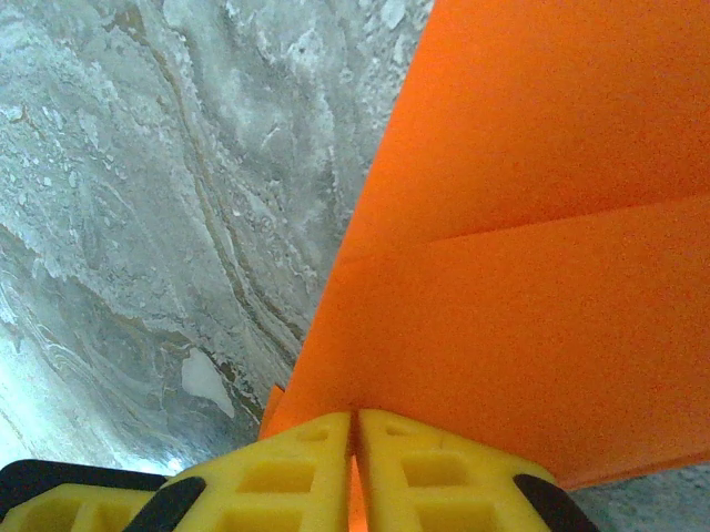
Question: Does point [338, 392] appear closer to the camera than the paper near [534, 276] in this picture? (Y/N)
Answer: N

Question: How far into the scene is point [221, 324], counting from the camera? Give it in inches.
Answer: 4.3

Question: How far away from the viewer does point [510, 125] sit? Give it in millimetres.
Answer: 61

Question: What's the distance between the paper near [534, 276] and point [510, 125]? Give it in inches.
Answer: 0.9

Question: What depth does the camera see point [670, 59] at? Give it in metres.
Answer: 0.050

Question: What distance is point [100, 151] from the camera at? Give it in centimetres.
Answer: 11.7

